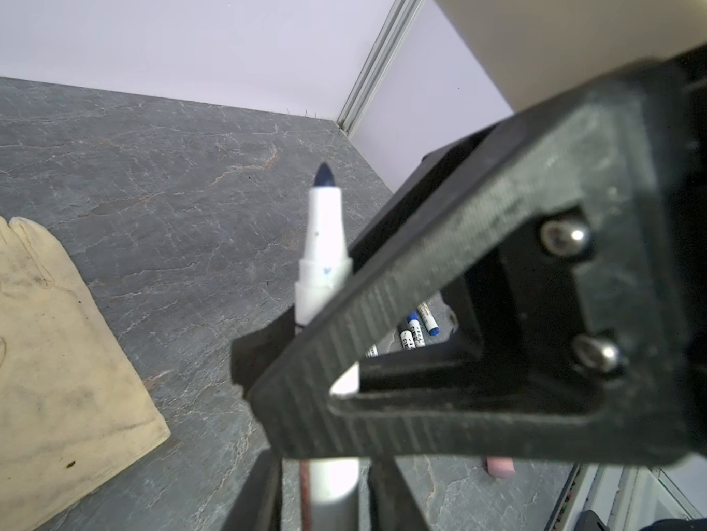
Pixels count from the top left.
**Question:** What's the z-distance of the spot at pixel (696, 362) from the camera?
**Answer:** Close to 2.6 in.

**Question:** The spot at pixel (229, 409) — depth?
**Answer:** Approximately 11.4 in.

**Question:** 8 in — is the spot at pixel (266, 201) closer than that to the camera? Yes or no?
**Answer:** no

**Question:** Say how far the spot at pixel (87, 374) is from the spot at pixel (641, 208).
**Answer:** Looks like 12.5 in.

